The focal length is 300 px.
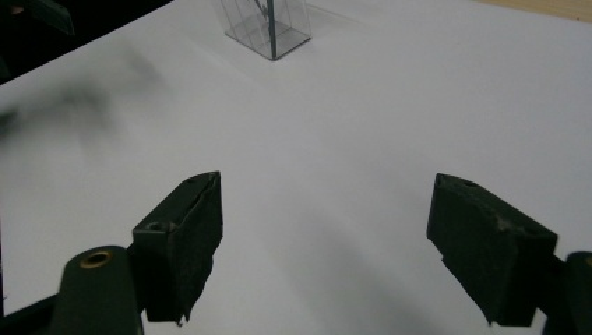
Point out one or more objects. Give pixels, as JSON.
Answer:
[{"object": "clear box", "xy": [270, 27]}]

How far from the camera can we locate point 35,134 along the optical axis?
0.365 m

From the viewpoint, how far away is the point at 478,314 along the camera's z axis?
150 millimetres

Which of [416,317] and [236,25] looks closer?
[416,317]

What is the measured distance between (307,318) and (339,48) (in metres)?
0.268

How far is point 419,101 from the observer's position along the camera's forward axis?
0.249 m

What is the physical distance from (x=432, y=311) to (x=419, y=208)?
0.201 ft

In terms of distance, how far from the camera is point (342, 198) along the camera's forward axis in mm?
208

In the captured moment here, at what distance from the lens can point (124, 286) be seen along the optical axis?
0.179 ft

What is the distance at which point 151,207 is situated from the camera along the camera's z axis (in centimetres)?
24.8

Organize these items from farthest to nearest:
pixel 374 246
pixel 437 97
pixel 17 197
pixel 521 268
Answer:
pixel 17 197 > pixel 437 97 > pixel 374 246 > pixel 521 268

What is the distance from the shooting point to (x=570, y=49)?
0.249 metres

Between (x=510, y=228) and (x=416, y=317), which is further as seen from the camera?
(x=416, y=317)

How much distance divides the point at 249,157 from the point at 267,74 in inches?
4.57

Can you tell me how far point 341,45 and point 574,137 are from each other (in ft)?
0.715

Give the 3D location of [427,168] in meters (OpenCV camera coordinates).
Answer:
(0.091, 0.000, 0.208)

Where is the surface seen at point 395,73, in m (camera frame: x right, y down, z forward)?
(0.092, -0.086, 0.277)

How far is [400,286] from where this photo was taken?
0.165 metres
